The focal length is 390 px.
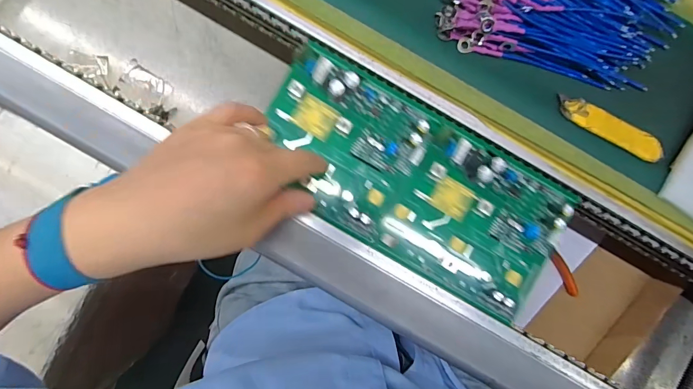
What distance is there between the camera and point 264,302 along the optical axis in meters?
0.475

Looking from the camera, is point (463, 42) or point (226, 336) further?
point (226, 336)

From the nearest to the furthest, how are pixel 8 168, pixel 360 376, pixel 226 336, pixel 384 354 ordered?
pixel 360 376 < pixel 384 354 < pixel 226 336 < pixel 8 168

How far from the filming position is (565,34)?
305mm

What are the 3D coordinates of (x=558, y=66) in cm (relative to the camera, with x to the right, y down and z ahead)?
(17.3, -10.5, 31.7)

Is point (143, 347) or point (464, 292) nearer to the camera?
point (464, 292)

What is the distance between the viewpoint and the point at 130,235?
19.6 cm

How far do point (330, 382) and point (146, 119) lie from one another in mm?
252

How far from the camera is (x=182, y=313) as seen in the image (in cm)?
106.2

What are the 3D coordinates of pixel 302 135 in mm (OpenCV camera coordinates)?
(-36, -49, 318)

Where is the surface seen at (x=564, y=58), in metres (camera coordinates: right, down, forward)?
(0.176, -0.109, 0.311)

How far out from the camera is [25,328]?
1.713 feet

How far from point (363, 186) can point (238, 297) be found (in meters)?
0.271

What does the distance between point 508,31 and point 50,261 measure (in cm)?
33.6

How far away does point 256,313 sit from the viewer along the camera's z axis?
0.461m

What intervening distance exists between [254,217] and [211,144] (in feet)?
0.154

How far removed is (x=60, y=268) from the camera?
0.192 m

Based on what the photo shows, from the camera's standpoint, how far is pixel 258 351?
0.429 metres

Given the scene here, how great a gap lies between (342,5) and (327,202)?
16.3cm

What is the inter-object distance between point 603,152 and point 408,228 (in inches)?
6.71

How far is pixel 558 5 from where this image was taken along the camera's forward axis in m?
0.303

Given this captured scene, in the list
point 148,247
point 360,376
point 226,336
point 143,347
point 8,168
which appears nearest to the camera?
point 148,247

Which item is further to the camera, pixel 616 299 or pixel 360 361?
pixel 616 299
